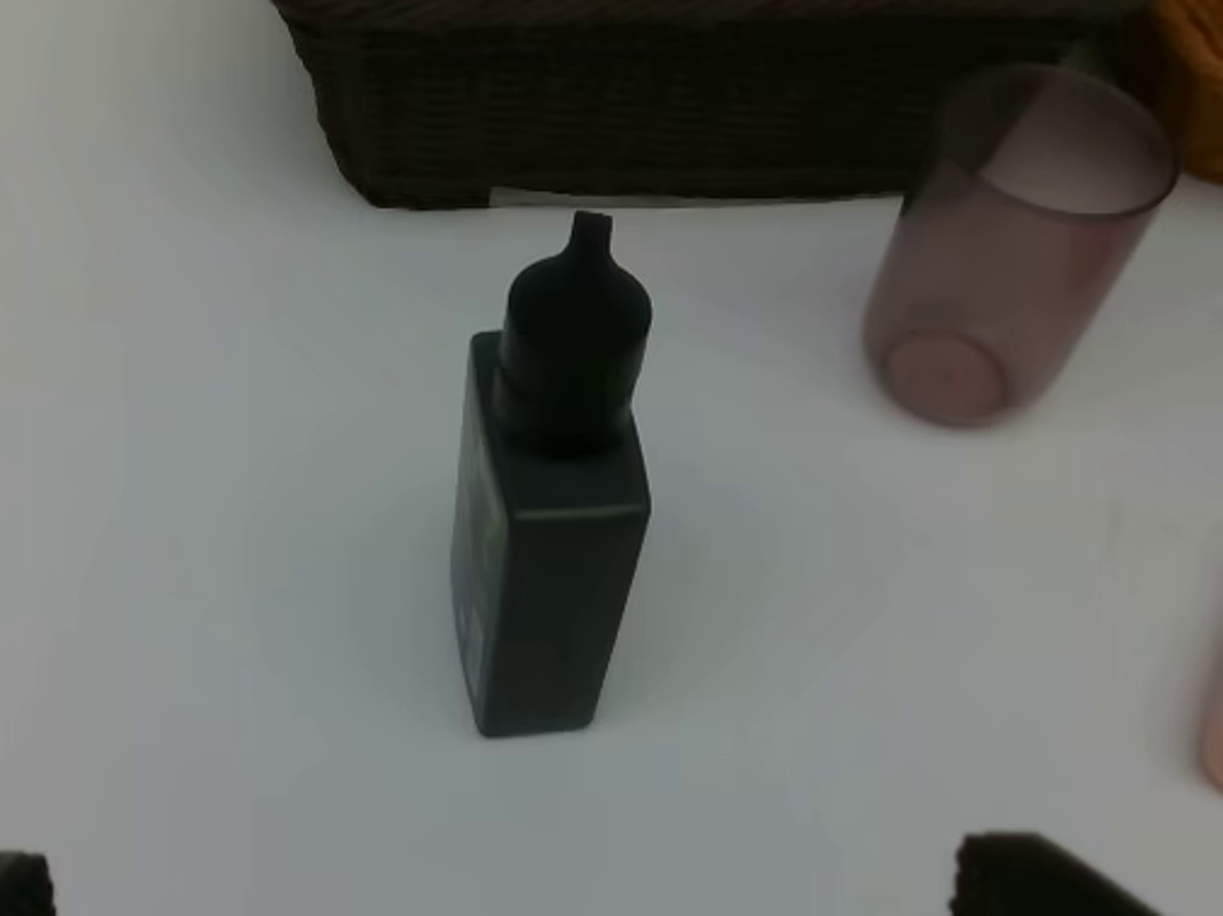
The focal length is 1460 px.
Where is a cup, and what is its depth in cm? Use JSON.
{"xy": [1018, 243], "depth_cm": 42.6}
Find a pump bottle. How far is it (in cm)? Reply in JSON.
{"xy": [550, 536], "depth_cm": 33.3}
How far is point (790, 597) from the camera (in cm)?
44.8
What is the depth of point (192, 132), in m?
0.567
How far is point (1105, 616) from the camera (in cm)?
45.1
